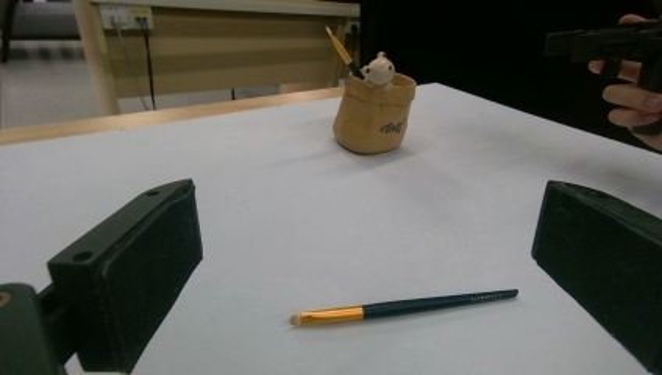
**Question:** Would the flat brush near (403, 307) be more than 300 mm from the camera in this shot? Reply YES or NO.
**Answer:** NO.

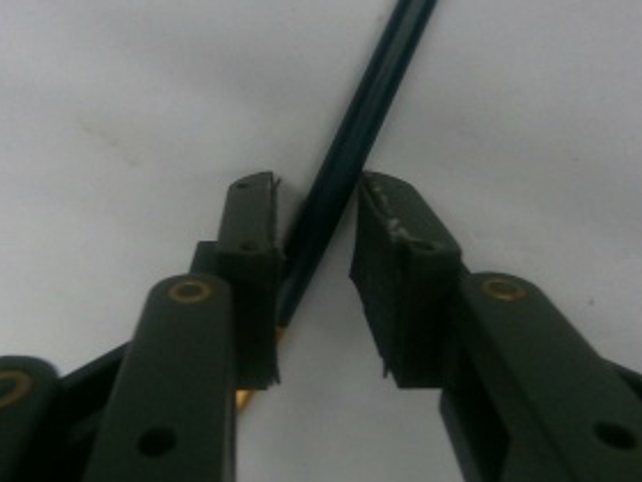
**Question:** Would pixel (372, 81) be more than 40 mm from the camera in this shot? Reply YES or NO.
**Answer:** YES.

